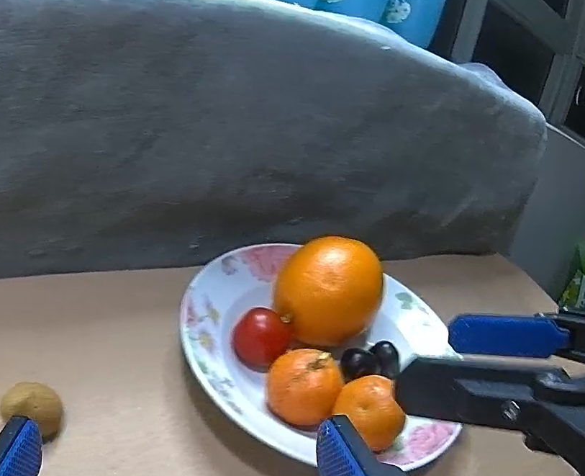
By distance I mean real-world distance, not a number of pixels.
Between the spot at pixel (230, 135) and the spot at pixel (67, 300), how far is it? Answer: ~5.7 in
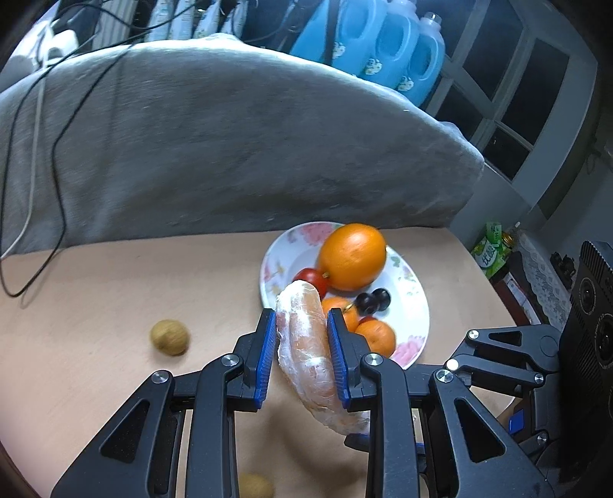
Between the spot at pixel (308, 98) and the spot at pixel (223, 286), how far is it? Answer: ~7.2 in
